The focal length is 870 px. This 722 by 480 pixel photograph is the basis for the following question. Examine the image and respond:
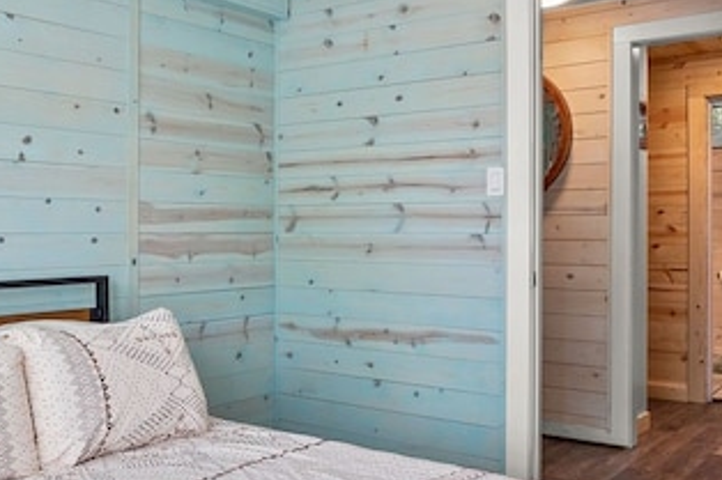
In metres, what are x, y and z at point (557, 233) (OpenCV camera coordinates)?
(1.11, -0.03, 5.18)

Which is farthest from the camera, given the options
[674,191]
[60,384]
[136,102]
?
[674,191]

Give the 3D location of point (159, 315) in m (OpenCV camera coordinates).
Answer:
(-0.63, 0.24, 2.66)

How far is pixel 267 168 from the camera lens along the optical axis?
400 cm

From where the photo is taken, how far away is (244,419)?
12.6ft

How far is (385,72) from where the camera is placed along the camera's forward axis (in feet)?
12.2

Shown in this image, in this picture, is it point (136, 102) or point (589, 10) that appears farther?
point (589, 10)

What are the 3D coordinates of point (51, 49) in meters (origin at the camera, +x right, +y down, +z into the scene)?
(-1.09, -0.67, 3.01)

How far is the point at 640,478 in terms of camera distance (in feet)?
14.0

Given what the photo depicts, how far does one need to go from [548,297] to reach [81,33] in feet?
10.3

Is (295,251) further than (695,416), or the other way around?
(695,416)

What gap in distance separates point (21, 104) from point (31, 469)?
4.47ft

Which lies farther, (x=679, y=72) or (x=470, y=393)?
(x=679, y=72)

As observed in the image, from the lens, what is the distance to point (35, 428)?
2.18 metres

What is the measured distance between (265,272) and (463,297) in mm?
962

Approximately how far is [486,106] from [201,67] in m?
1.18

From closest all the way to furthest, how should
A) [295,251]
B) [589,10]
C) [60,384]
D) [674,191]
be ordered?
[60,384] < [295,251] < [589,10] < [674,191]

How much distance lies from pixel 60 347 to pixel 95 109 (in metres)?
1.18

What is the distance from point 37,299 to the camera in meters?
2.95

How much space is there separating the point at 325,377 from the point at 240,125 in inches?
46.5

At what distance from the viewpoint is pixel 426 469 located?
2230 millimetres

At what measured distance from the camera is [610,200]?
499 centimetres

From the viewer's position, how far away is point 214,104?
3.71 meters
